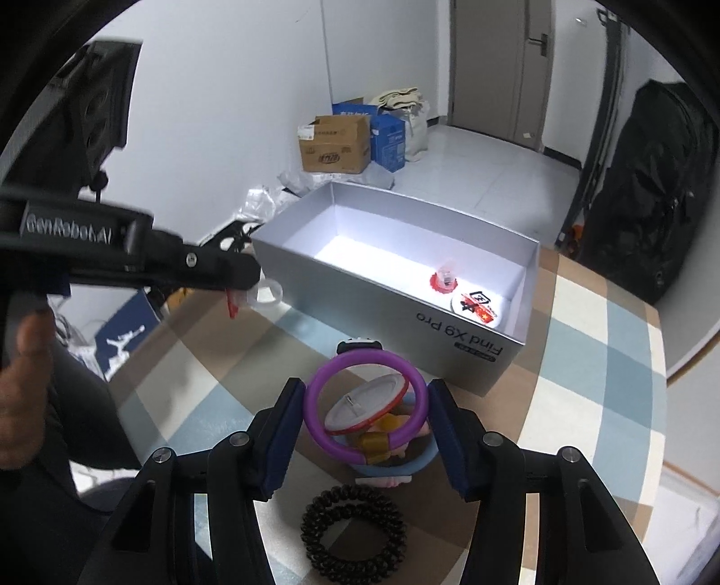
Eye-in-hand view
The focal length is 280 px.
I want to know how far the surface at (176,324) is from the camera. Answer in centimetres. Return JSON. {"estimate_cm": 20.6}
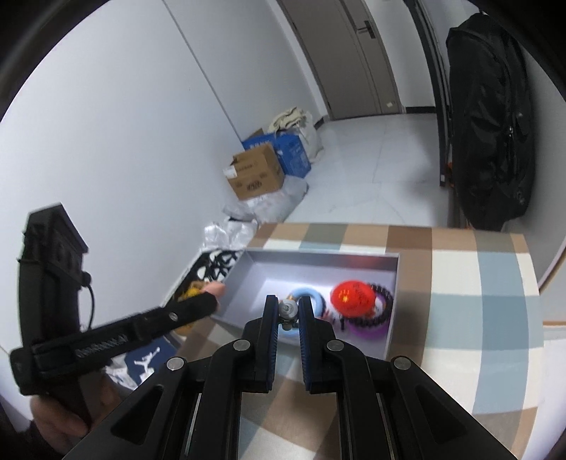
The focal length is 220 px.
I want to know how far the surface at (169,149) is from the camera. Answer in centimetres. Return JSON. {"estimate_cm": 86.1}
